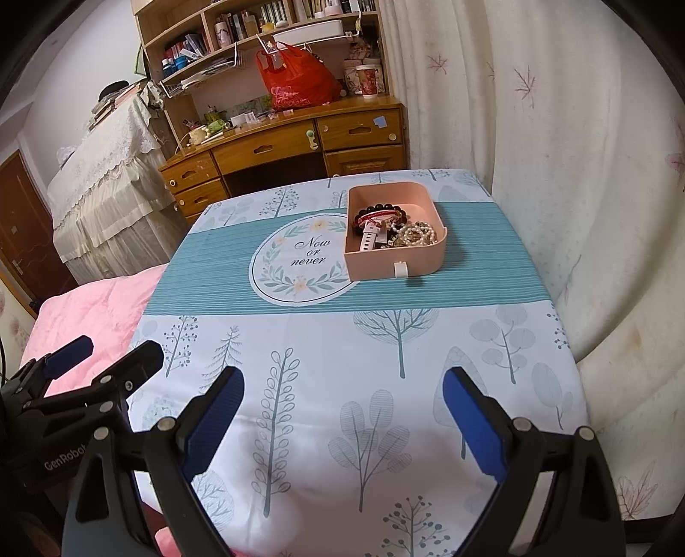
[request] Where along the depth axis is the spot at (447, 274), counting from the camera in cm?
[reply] 33 centimeters
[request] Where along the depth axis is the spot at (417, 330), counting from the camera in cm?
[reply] 28 centimeters
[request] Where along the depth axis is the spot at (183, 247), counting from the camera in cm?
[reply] 50 centimeters
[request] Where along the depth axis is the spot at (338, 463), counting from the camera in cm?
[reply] 21 centimeters
